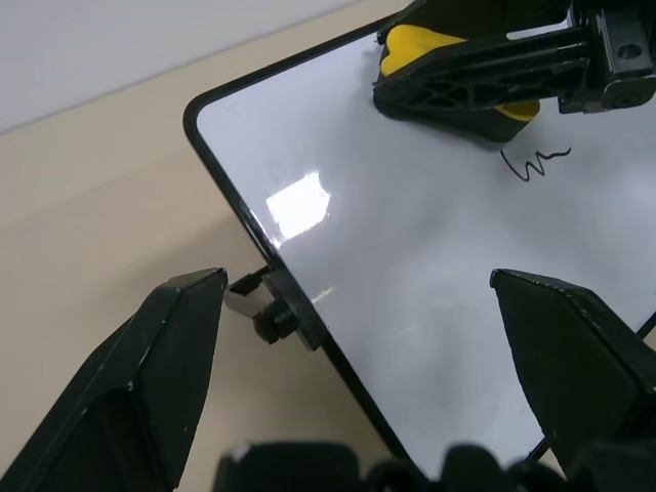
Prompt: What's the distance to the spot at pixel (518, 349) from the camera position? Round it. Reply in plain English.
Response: The camera is 9 centimetres from the spot at pixel (518, 349).

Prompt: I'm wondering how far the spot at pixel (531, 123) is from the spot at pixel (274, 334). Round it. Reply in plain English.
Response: Looks like 16 centimetres.

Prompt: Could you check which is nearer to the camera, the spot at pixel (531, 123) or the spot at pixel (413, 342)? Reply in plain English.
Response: The spot at pixel (413, 342) is closer.

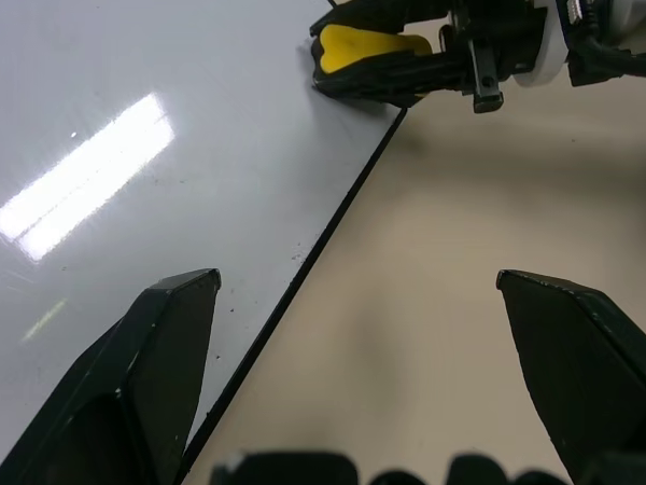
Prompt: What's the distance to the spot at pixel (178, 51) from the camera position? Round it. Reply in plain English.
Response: The camera is 18 centimetres from the spot at pixel (178, 51).

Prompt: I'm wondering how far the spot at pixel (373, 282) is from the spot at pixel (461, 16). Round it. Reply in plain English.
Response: Looks like 13 centimetres.

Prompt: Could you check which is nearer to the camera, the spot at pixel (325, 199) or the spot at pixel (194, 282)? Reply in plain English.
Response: The spot at pixel (194, 282) is closer.

